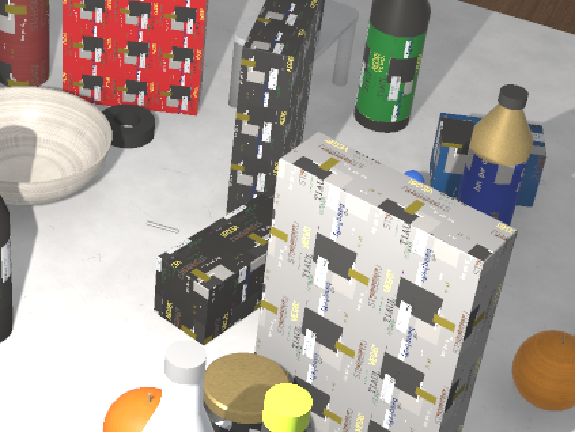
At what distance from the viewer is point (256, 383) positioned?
1.134 meters

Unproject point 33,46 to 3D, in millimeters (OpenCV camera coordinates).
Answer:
(-303, -201, 1592)

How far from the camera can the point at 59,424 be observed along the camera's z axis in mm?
1200

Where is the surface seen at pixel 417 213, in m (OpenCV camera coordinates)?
(0.100, -0.002, 1.019)

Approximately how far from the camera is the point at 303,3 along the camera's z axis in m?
1.413

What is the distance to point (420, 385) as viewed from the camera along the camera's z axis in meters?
1.078

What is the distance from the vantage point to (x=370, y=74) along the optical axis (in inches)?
63.14

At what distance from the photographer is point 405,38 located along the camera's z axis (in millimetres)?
1562

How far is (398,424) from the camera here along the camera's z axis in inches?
43.89

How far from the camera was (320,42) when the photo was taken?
1.597m
